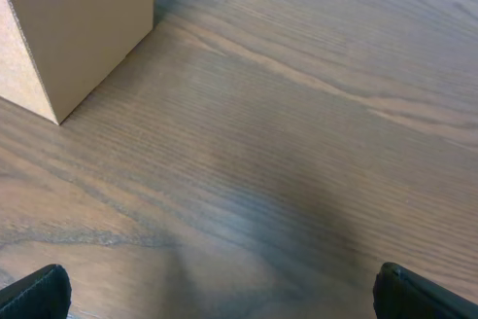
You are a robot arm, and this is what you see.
To bring the fingertips to the cardboard box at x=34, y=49, the gripper must move 10.2 centimeters left, 6.2 centimeters up and 11.3 centimeters forward.
